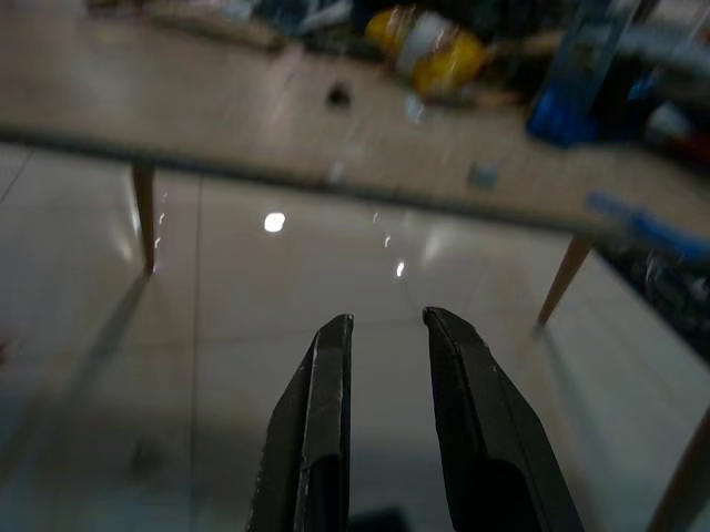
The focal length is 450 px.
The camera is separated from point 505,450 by 68 millimeters.
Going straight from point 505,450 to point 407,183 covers 241 millimeters.
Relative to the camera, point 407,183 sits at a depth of 295 millimeters.
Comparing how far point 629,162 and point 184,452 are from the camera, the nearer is point 629,162.
